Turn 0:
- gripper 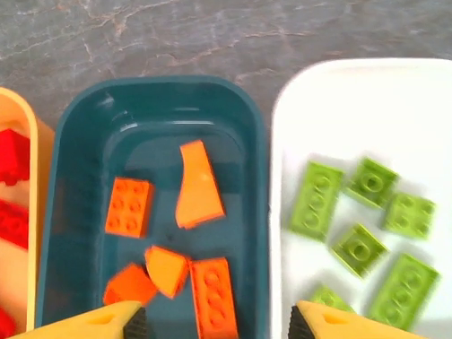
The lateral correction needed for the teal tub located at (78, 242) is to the left.
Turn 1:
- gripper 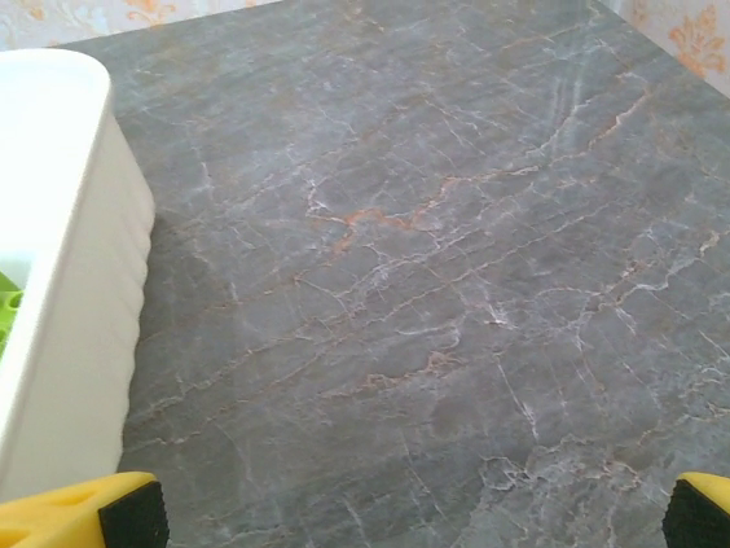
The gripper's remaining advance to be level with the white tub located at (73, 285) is 6.1 centimetres.
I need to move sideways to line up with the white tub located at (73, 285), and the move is 9.6 centimetres left.
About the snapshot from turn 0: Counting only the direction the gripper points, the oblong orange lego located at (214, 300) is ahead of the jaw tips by 14.9 centimetres.
